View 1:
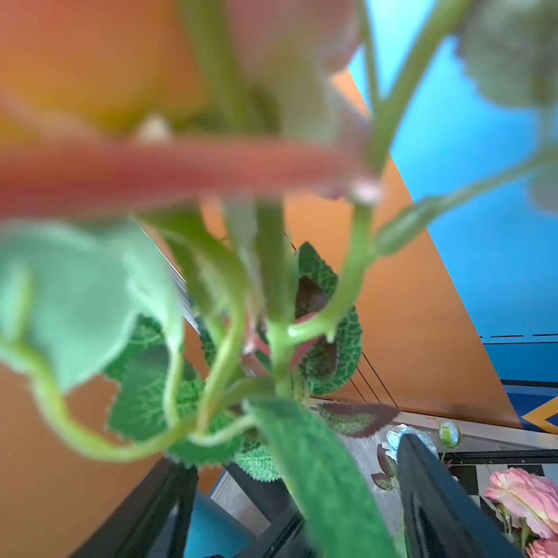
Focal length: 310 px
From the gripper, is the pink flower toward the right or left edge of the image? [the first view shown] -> right
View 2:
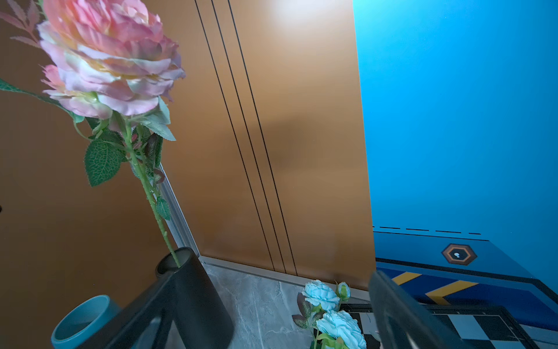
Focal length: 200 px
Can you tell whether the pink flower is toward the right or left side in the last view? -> left
